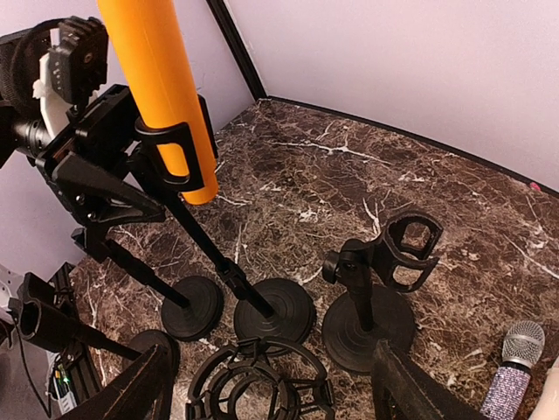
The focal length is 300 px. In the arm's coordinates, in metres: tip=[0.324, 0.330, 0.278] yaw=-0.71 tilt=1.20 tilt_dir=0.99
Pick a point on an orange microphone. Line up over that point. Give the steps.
Orange microphone: at (142, 26)
Where the gripper would land: (348, 406)
Gap right in the picture ≈ -0.026 m
Gap up in the picture ≈ 0.103 m
Picture right, in the arm's axes = (cos(yaw), sin(yaw)) = (cos(-0.71), sin(-0.71)) = (0.758, -0.652)
Picture up, in the arm's axes = (-sin(yaw), cos(yaw)) = (0.652, 0.758)
Move = gap right * picture right + gap up * picture up = -0.026 * (0.758, -0.652) + 0.103 * (0.652, 0.758) = (0.047, 0.095) m
New position = tip + move = (0.324, 0.330) + (0.047, 0.095) = (0.371, 0.425) m
Length of the move = sqrt(0.047^2 + 0.095^2) = 0.106 m
Lined up before moving (within 0.02 m)? 0.106 >= 0.02, so no
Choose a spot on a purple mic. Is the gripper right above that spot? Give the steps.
Purple mic: at (515, 345)
Where the gripper would land: (348, 406)
Gap right in the picture ≈ 0.191 m
Gap up in the picture ≈ 0.018 m
Picture right, in the arm's axes = (cos(yaw), sin(yaw)) = (cos(-0.71), sin(-0.71)) = (0.758, -0.652)
Picture up, in the arm's axes = (-sin(yaw), cos(yaw)) = (0.652, 0.758)
Move = gap right * picture right + gap up * picture up = 0.191 * (0.758, -0.652) + 0.018 * (0.652, 0.758) = (0.157, -0.111) m
New position = tip + move = (0.324, 0.330) + (0.157, -0.111) = (0.481, 0.219) m
Length of the move = sqrt(0.157^2 + (-0.111)^2) = 0.192 m
Lined up (within 0.02 m)? 0.192 >= 0.02, so no
